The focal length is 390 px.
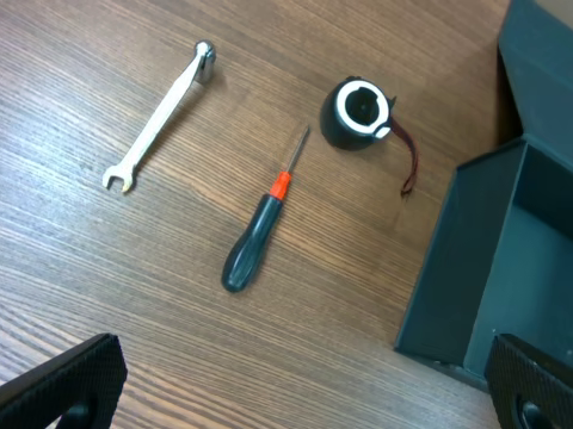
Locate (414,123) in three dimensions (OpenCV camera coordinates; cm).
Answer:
(12.1, -8.6, 35.7)

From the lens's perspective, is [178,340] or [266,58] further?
[266,58]

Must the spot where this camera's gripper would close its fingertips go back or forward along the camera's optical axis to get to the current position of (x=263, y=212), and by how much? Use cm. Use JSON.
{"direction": "forward", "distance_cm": 19.5}

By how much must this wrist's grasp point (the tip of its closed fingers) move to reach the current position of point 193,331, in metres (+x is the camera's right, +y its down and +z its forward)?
(-0.070, 0.050, 0.184)

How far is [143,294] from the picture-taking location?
275mm

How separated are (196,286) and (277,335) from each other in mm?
71

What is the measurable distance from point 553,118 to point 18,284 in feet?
1.430

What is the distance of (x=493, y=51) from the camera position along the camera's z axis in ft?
1.308

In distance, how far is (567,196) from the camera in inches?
12.45

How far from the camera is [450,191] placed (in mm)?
351

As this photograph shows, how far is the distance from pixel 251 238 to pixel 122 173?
0.102 meters

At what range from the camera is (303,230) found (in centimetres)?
31.2

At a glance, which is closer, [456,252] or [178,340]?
[178,340]

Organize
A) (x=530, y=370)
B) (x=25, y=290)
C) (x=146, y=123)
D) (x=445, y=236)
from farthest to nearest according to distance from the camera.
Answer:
(x=445, y=236), (x=146, y=123), (x=25, y=290), (x=530, y=370)

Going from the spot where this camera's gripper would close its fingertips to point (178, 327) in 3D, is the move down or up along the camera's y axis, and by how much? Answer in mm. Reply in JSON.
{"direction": "down", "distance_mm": 46}

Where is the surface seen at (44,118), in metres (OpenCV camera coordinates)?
(-0.170, -0.068, 0.280)

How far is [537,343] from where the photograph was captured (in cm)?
34.5

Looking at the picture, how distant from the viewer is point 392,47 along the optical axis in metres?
0.366

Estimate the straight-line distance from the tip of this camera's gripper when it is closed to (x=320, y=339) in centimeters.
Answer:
21.5

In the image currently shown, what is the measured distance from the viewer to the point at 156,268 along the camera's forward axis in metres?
0.280

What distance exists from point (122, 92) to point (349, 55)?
19.7 cm

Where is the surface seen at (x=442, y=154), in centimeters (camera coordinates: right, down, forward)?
(14.7, -5.7, 35.8)

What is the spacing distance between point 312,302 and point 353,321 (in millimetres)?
38

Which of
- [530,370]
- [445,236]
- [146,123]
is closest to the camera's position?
[530,370]

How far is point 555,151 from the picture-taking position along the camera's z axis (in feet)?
0.944

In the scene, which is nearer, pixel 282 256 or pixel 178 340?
pixel 178 340

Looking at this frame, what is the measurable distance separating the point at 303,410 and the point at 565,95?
40.4cm
